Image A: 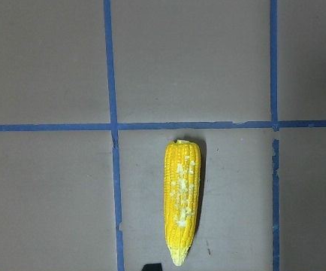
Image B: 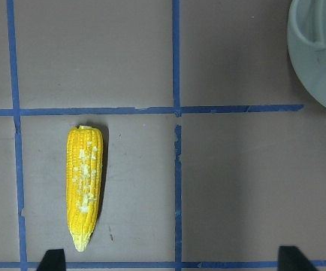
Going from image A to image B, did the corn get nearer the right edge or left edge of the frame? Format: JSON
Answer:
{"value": "left edge"}
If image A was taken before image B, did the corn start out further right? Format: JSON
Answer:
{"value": "yes"}
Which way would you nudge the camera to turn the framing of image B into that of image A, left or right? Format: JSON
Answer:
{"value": "left"}
